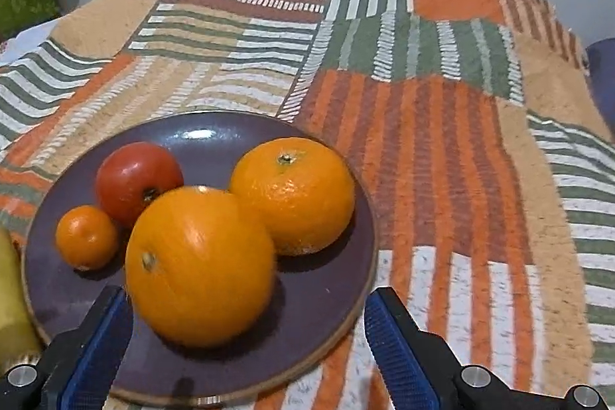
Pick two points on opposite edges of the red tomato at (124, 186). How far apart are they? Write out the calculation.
Actual span ≈ 4.2 cm
Edge pixels: (100, 207), (168, 151)
Span in the image = √((168 − 100)² + (207 − 151)²) = 88 px
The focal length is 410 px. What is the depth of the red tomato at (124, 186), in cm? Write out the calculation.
Distance from the camera = focal length × actual span ÷ span in the image = 410 × 4.2 ÷ 88 = 19.6 cm
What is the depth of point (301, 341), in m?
0.15
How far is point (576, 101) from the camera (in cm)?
27.0
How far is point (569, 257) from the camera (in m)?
0.17
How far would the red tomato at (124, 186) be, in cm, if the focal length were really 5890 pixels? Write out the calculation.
Distance from the camera = focal length × actual span ÷ span in the image = 5890 × 4.2 ÷ 88 = 281.1 cm
